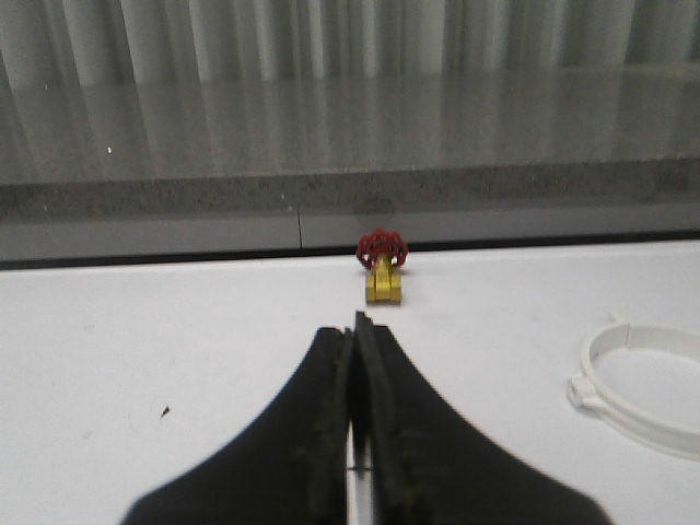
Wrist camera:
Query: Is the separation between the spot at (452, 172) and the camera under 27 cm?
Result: no
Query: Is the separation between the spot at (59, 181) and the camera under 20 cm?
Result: no
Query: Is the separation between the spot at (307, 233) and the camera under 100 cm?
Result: yes
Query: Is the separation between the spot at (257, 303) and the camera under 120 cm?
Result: yes
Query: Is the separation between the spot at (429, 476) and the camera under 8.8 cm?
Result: yes
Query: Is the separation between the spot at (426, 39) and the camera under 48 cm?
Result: no
